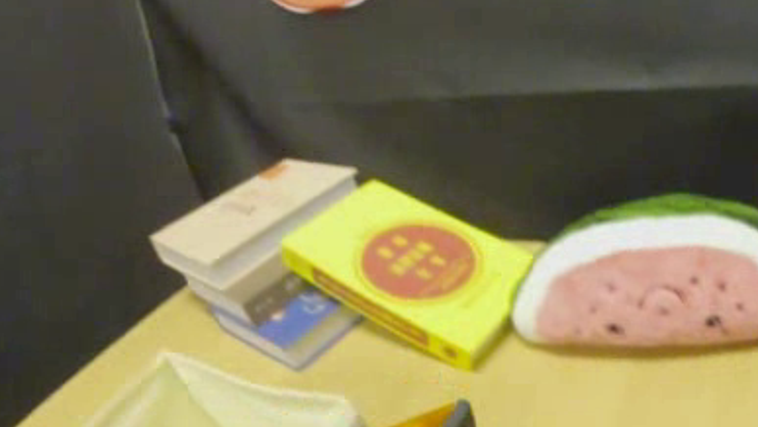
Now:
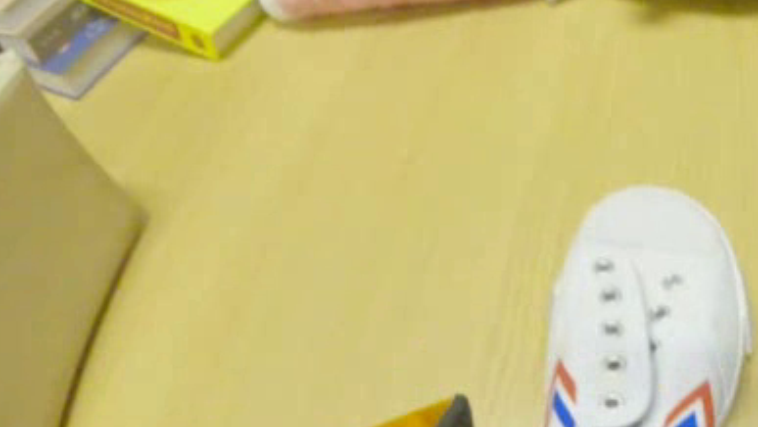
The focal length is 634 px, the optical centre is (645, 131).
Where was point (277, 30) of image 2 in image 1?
[528, 349]
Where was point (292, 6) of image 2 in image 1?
[555, 338]
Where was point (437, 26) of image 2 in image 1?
[697, 366]
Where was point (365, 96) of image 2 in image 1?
out of view
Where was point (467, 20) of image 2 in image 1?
[723, 362]
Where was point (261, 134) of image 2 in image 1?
out of view
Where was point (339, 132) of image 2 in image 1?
out of view
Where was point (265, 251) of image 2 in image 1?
out of view
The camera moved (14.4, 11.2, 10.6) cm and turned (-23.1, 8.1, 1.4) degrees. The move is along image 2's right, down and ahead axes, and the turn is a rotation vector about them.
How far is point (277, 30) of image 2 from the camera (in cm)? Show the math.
Match in image 1: (528, 349)
Lens distortion: too large to triangulate
Depth by eye ≈ 53.0 cm
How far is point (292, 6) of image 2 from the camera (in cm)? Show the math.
Match in image 1: (555, 338)
Lens distortion: too large to triangulate
Depth by eye ≈ 48.2 cm
